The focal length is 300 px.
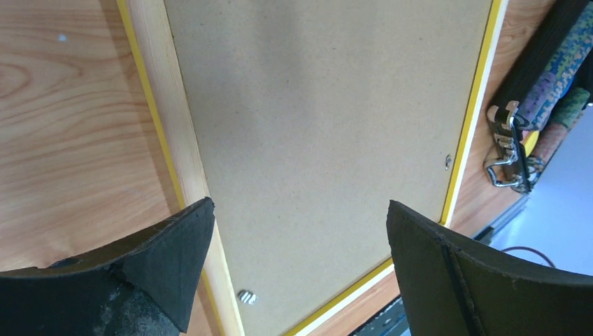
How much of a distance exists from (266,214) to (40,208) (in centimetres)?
13.6

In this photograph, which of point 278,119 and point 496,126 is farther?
point 496,126

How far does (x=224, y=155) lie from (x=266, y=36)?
77mm

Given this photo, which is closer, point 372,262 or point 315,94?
point 315,94

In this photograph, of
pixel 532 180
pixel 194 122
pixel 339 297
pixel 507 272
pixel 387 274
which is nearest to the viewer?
pixel 507 272

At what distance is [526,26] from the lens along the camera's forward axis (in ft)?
1.246

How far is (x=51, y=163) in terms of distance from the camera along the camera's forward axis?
14.1cm

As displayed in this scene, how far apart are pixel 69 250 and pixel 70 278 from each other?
0.134 metres

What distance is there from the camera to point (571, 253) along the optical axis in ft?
2.407

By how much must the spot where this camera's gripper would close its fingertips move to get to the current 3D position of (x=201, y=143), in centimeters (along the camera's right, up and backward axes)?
(-5.9, 3.4, -3.3)

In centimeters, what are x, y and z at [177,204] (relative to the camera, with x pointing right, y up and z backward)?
(-7.8, -2.1, -18.9)

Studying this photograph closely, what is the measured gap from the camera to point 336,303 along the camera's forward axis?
1.121 feet

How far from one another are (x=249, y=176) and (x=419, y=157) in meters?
0.203

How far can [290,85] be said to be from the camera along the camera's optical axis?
0.665ft

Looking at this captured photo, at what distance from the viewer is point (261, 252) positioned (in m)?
0.250

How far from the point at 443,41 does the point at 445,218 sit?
249 millimetres

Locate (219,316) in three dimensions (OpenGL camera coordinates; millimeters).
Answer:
(-65, -114, -236)

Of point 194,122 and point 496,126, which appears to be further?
point 496,126

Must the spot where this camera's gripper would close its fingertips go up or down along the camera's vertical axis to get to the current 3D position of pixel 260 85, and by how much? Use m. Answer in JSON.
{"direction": "up", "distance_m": 0.071}

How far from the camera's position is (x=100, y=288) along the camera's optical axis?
6.5cm

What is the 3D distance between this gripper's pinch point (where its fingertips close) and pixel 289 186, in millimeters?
89

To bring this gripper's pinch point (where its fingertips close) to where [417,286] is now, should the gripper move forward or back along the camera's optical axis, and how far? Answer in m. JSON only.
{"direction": "back", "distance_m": 0.039}

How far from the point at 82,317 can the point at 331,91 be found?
0.198 meters

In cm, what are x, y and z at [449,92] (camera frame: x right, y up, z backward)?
(15.5, 8.2, -31.4)

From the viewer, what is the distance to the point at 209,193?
19.6 centimetres

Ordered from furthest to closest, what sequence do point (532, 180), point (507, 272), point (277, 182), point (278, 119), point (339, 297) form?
point (532, 180), point (339, 297), point (277, 182), point (278, 119), point (507, 272)

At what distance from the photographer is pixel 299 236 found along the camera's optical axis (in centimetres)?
26.8
